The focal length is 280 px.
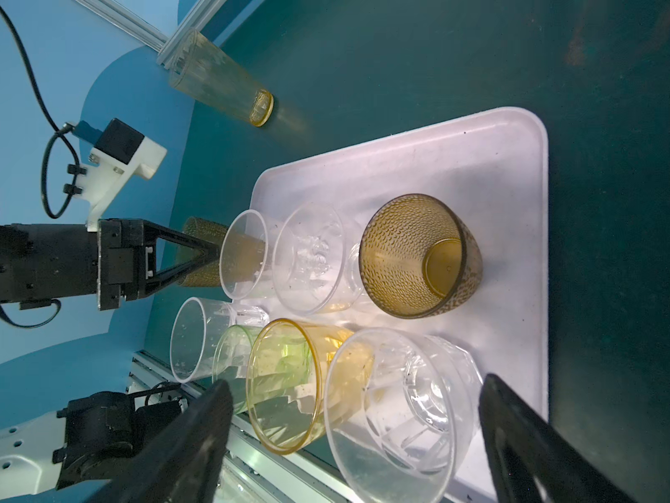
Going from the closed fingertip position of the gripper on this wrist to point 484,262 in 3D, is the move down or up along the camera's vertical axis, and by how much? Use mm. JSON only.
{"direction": "up", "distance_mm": 36}

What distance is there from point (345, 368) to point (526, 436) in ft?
0.429

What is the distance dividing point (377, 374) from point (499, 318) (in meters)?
0.097

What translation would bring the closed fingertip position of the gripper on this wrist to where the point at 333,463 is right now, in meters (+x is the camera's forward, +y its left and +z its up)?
(0.192, 0.004, -0.149)

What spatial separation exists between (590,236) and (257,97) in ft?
1.544

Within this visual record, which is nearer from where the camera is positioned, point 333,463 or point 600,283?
point 600,283

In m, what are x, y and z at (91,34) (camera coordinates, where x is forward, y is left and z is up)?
(0.638, 0.552, 0.462)

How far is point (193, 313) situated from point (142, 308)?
45.2 cm

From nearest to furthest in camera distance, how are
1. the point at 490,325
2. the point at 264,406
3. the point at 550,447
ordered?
the point at 550,447, the point at 490,325, the point at 264,406

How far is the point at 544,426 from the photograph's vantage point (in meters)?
0.072

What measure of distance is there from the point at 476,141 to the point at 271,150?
0.328 m

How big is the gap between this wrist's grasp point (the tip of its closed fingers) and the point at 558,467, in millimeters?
57

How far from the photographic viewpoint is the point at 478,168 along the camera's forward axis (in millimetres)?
229

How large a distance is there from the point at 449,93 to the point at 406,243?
0.494 feet

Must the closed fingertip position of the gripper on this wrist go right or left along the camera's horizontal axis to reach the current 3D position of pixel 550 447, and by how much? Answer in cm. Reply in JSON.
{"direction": "right", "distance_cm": 4.6}

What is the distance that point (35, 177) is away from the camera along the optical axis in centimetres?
58.4

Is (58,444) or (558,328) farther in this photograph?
(58,444)

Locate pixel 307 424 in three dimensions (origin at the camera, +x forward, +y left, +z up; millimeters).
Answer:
(231, 21, -126)

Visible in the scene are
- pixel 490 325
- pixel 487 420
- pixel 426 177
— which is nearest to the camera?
pixel 487 420

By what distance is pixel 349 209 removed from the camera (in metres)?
0.320

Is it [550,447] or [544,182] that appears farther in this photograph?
[544,182]

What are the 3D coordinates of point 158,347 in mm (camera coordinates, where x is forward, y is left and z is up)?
(632, 371, -187)

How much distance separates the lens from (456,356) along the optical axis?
20.3 cm

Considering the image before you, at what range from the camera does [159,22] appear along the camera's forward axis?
2.263 feet

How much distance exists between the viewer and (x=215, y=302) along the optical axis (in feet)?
1.135

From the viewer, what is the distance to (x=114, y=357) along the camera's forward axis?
686mm

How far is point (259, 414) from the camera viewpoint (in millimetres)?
234
